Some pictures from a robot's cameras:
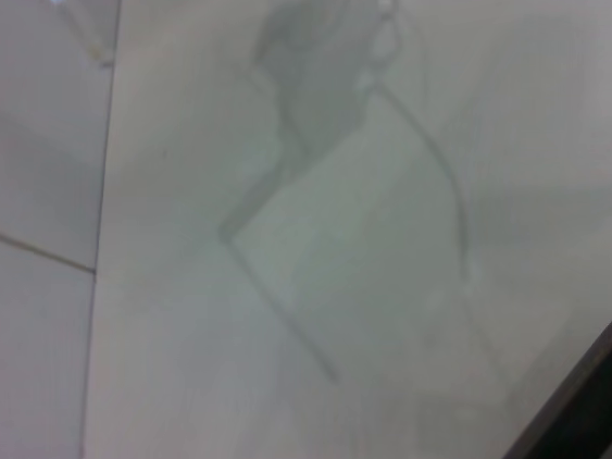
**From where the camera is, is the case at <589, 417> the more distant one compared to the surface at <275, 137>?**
no

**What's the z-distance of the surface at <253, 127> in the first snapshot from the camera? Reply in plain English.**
Close to 18.1 inches.

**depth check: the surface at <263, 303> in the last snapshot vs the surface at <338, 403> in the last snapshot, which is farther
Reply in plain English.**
The surface at <263, 303> in the last snapshot is the more distant one.

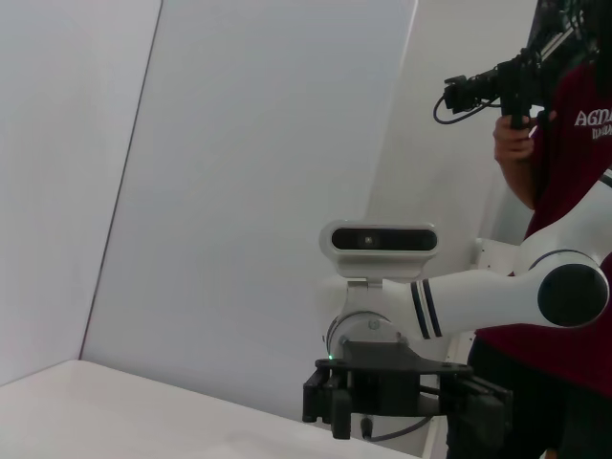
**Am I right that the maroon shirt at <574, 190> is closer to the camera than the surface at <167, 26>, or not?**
no

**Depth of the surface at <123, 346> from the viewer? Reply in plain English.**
36.4 inches or so.

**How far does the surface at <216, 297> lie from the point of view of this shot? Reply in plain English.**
Its depth is about 36.1 inches.

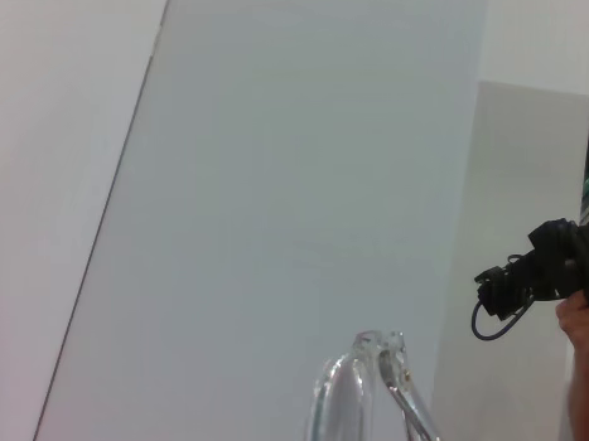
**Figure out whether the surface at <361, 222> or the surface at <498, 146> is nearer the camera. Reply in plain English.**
The surface at <361, 222>, by the look of it.

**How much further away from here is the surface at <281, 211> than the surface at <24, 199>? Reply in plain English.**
The surface at <281, 211> sits 6.2 inches further back.

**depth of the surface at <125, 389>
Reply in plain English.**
Roughly 30.6 inches.

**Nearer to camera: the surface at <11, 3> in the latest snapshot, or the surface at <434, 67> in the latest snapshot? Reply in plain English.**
That's the surface at <11, 3> in the latest snapshot.

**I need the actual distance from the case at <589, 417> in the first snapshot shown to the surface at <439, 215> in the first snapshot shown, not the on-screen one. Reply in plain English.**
Just about 5.5 inches.

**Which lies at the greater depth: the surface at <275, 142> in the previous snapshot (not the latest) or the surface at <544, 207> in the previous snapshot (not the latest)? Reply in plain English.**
The surface at <544, 207> in the previous snapshot (not the latest) is further.

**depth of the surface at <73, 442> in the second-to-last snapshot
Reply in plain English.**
Depth: 24.4 inches.

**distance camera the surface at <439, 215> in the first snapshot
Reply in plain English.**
Approximately 13.5 inches.

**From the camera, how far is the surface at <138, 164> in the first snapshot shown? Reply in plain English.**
It's 20.9 inches away.

